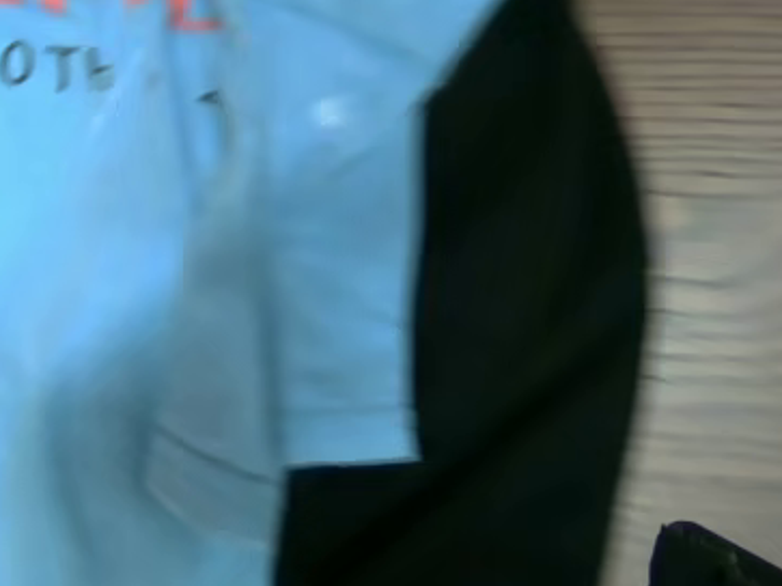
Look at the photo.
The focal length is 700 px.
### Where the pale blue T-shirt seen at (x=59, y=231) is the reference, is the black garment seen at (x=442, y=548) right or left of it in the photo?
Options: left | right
right

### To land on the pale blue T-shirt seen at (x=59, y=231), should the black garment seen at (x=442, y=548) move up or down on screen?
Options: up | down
up

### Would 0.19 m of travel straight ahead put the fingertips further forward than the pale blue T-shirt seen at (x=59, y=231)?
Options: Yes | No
Yes

